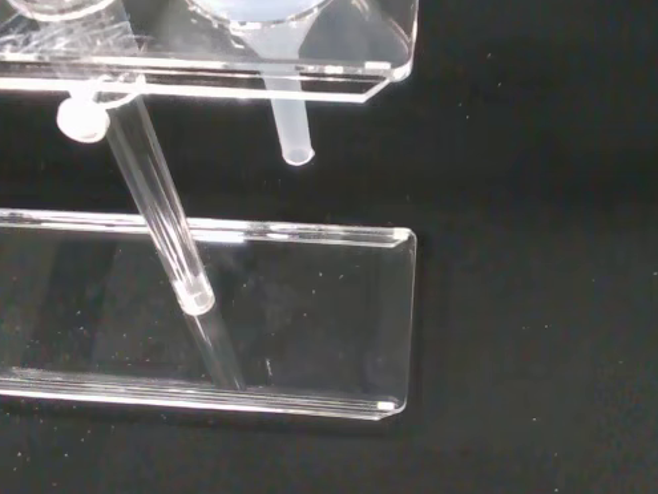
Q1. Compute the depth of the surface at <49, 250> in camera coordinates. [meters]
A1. ~0.40 m

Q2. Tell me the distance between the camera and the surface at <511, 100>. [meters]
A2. ~0.44 m

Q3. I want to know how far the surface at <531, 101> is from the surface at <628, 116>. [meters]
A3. ~0.05 m

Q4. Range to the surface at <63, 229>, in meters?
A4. ~0.41 m

